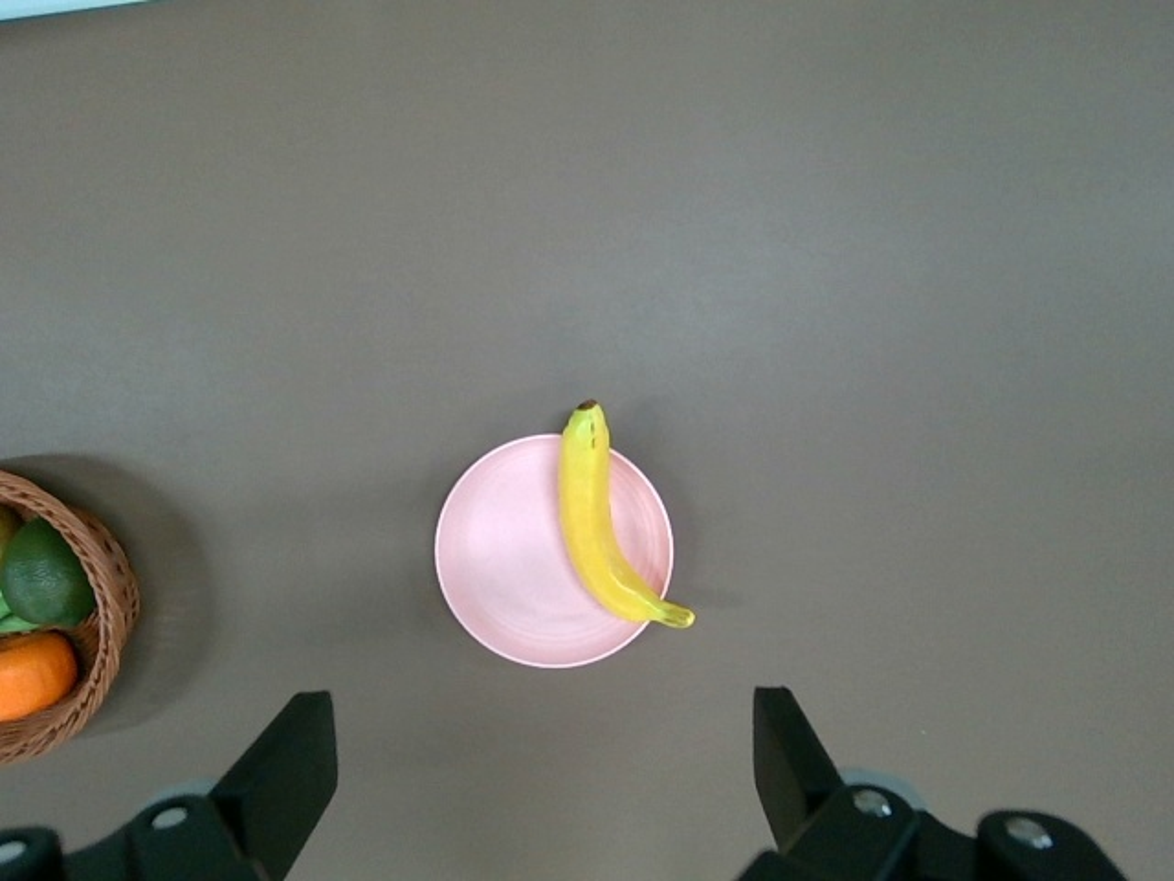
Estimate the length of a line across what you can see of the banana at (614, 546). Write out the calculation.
Actual size ≈ 16.8 cm
Opposite edges: (563, 432), (647, 620)
Apparent size = sqrt((647 - 563)^2 + (620 - 432)^2) = 206 px
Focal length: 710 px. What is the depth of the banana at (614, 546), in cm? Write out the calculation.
Depth = focal length * actual size / apparent size = 710 * 16.8 / 206 = 57.9 cm
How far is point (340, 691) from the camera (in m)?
0.62
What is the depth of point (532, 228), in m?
0.59
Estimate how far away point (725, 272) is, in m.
0.59
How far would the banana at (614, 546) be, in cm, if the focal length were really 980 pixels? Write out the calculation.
Depth = focal length * actual size / apparent size = 980 * 16.8 / 206 = 79.9 cm
